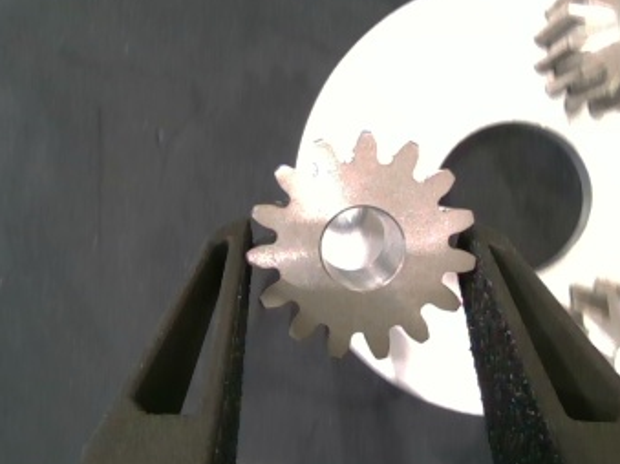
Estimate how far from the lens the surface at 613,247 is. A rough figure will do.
About 192 mm
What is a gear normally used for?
A gear is normally used to pass turning motion from one part of a machine to another.
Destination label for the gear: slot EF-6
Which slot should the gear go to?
Slot EF-6
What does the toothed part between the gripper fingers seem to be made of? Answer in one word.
Metal
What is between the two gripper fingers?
A silvery gear is between the two gripper fingers.
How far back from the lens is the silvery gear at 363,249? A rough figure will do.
About 118 mm
